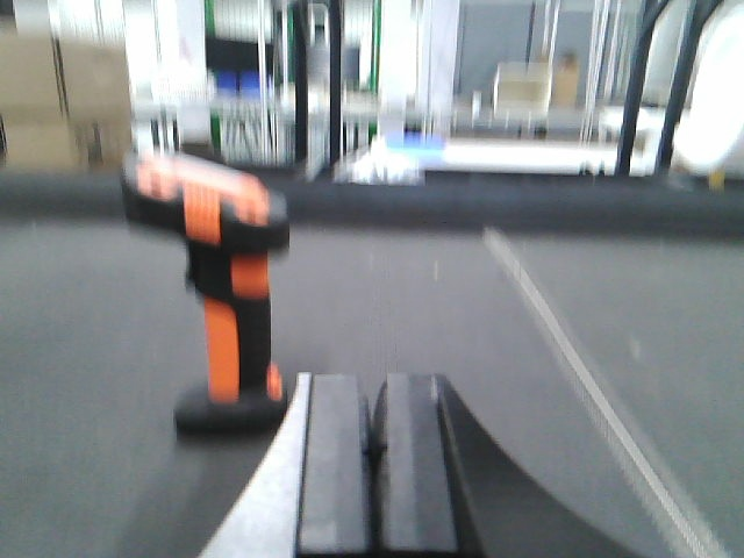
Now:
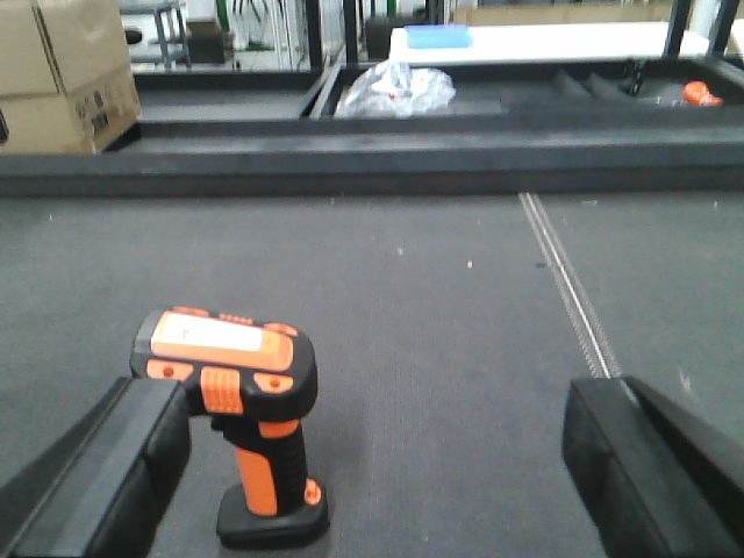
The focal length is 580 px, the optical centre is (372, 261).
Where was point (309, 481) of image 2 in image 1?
[273, 375]
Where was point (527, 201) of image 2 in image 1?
[490, 236]
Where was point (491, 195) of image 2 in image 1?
[457, 232]
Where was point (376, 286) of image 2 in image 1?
[346, 280]
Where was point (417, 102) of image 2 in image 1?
hidden
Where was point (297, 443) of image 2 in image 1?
[263, 314]
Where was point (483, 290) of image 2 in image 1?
[447, 286]
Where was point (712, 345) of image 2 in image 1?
[658, 327]
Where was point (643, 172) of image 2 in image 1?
[595, 217]
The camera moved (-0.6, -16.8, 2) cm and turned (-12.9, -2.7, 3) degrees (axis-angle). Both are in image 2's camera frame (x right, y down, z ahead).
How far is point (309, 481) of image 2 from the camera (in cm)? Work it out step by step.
Same point in image 1: (273, 375)
Lens distortion: small
Without the rotation = (273, 375) rotated by (12.9, 2.7, -3) degrees = (305, 247)
Shift in y = 247 - 481 = -234 px
Pixels from centre = 247 - 261 = -14 px
Depth = (focal length × move down - pixels from centre × move ahead) / shift = (580 × (-16.8) - (-14) × 2) / (-234) = (-9744 - (-28)) / (-234) = -9716 / (-234) = 41.5 cm
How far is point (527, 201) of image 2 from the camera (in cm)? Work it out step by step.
Same point in image 1: (490, 236)
Lens distortion: small
Without the rotation = (490, 236) rotated by (12.9, 2.7, -3) degrees = (519, 93)
Shift in y = 93 - 201 = -108 px
Pixels from centre = 93 - 261 = -168 px
Depth = (focal length × move down - pixels from centre × move ahead) / shift = (580 × (-16.8) - (-168) × 2) / (-108) = (-9744 - (-336)) / (-108) = -9408 / (-108) = 87.1 cm
